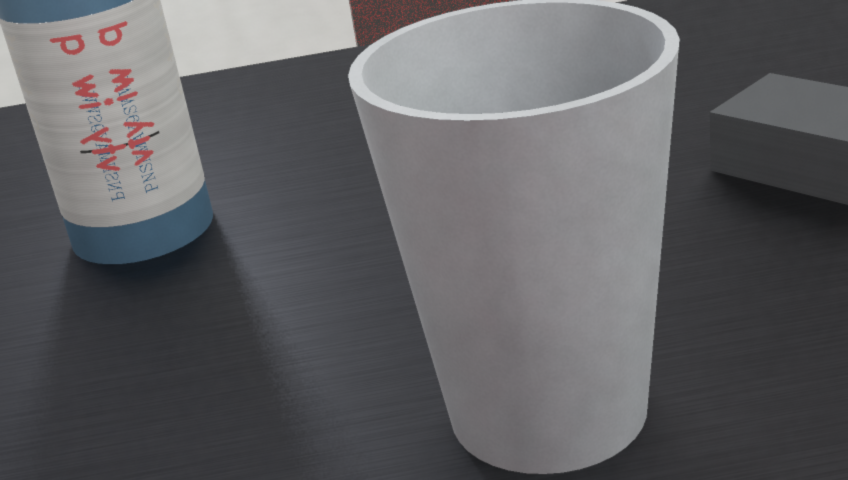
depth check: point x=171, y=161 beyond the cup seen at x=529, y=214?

Yes

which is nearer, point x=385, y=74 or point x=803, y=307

Point x=385, y=74

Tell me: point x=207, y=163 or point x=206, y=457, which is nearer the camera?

Point x=206, y=457

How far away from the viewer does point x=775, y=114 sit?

About 0.395m

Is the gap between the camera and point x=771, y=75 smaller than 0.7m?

Yes

